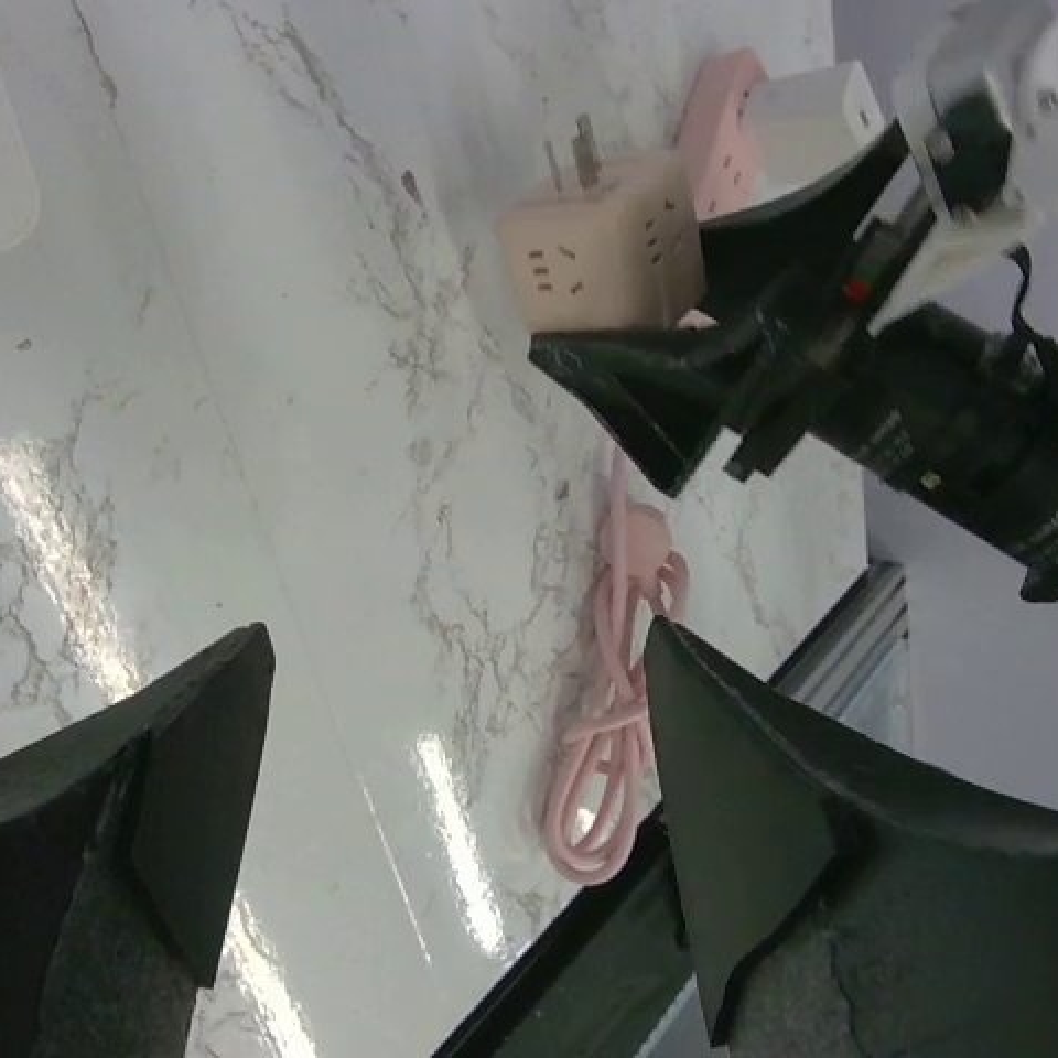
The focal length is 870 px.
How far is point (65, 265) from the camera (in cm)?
25.9
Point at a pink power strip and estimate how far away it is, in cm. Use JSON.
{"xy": [724, 155], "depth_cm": 45.0}
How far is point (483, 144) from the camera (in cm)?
37.0
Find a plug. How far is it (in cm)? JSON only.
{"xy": [600, 252], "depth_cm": 29.3}
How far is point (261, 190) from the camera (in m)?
0.30
